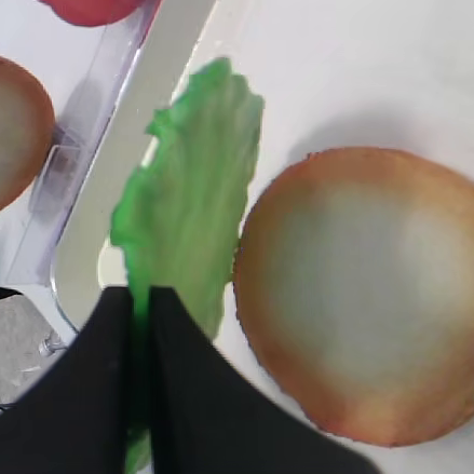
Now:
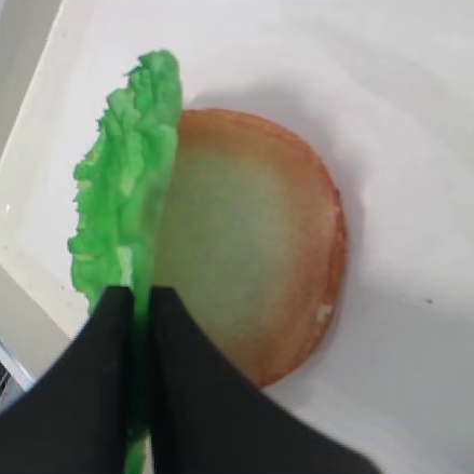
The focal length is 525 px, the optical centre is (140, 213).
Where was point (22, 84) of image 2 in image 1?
[145, 138]
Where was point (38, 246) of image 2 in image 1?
hidden
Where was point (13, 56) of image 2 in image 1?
[140, 112]
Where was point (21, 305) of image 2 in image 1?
hidden
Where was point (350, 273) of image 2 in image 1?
out of view
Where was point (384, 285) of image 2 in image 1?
out of view
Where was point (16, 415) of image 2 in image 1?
on the gripper
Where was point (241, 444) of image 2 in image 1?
on the gripper
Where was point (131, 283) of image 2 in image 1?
moved
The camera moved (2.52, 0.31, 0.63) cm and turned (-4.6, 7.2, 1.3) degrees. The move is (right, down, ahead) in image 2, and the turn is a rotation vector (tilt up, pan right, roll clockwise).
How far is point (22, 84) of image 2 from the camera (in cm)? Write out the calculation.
Match in image 1: (145, 138)
Lens distortion: small
Without the rotation = (145, 138) rotated by (4.6, -7.2, -1.3) degrees = (76, 94)
Shift in x = 76 - 22 = 54 px
Pixels from centre = 76 - 140 = -64 px
Depth = (focal length * move right - pixels from centre * move ahead) / shift = (525 * 2.52 - (-64) * 0.63) / 54 = (1323 - (-40.32)) / 54 = 1363.32 / 54 = 25.2 cm
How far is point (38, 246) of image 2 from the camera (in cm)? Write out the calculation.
Match in image 1: hidden, so can't triangulate
Depth by eye: about 25.6 cm
